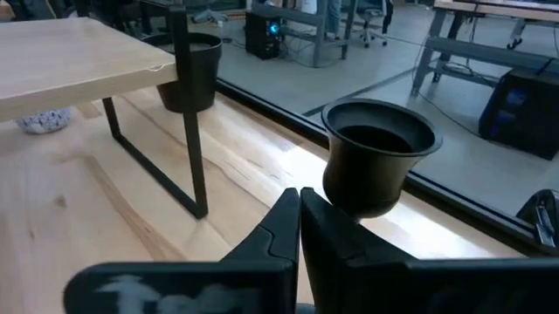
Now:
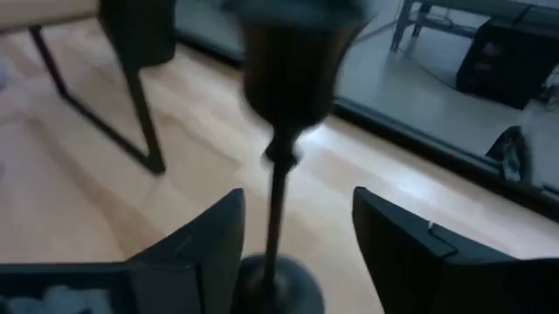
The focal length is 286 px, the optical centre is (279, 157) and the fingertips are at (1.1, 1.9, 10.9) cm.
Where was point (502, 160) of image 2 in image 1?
[536, 224]
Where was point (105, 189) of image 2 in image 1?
[151, 229]
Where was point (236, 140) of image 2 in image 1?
[269, 187]
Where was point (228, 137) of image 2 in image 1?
[261, 183]
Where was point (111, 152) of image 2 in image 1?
[157, 193]
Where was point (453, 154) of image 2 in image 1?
[484, 214]
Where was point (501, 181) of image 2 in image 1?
[537, 245]
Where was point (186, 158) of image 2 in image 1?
[225, 202]
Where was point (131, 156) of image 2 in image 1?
[175, 198]
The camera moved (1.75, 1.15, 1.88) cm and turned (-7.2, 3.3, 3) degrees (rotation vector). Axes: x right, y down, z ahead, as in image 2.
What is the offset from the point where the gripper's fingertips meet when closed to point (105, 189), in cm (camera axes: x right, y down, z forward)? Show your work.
Same point in image 1: (151, 229)
Lens distortion: small
With the camera's turn undone = (151, 229) rotated by (7.2, -3.3, -3) degrees = (137, 200)
Disparity in x = 137 - 105 = 32 px
Pixels from centre = 137 - 279 = -142 px
Depth = (focal length · move right - pixels from centre · move ahead) / disparity = (286 · 1.75 - (-142) · 1.88) / 32 = (500.5 - (-266.96)) / 32 = 767.46 / 32 = 24.0 cm
Right of the camera = (x - centre x) · depth / focal length = (105 - 279) · 24.0 / 286 = -14.6 cm
Down from the camera = (y - centre y) · depth / focal length = (189 - 157) · 24.0 / 286 = 2.7 cm
Offset = (right, down, depth) - fingertips = (-14.6, 2.7, 24.0) - (1.1, 1.9, 10.9) = (-15.7, 0.8, 13.1) cm
Is that point where the fingertips would close? no
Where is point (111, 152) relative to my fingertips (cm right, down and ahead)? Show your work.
Same point in image 1: (157, 193)
Lens distortion: small
With the camera's turn undone = (157, 193) rotated by (7.2, -3.3, -3) degrees = (139, 164)
Disparity in x = 139 - 111 = 28 px
Pixels from centre = 139 - 279 = -140 px
Depth = (focal length · move right - pixels from centre · move ahead) / disparity = (286 · 1.75 - (-140) · 1.88) / 28 = (500.5 - (-263.2)) / 28 = 763.7 / 28 = 27.3 cm
Right of the camera ≈ -16.2 cm
Down from the camera ≈ -0.6 cm
Offset = (right, down, depth) - fingertips = (-16.2, -0.6, 27.3) - (1.1, 1.9, 10.9) = (-17.3, -2.5, 16.4) cm
Is that point where the fingertips would close? no
